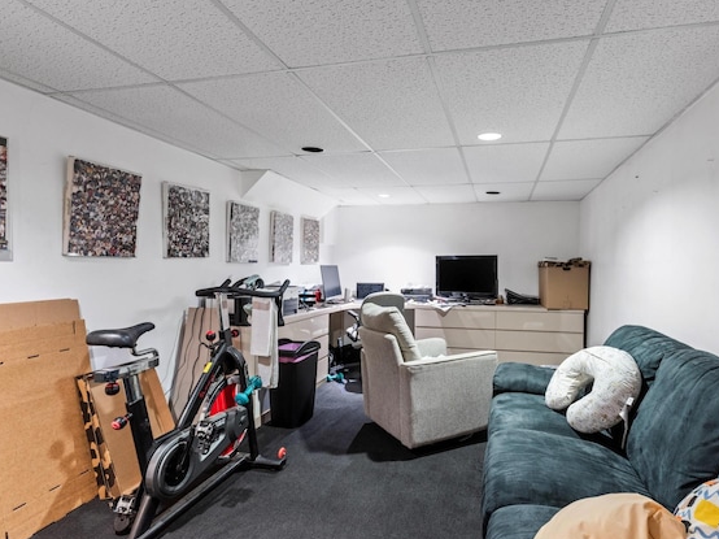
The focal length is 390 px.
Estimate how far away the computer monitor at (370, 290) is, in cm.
546.5
